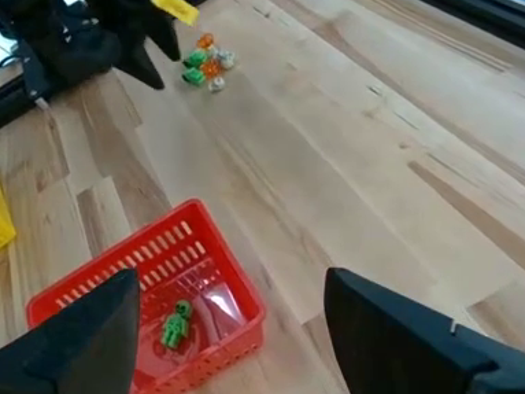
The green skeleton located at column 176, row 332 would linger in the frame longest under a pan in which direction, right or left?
Left.
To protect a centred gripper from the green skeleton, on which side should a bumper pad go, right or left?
Left.
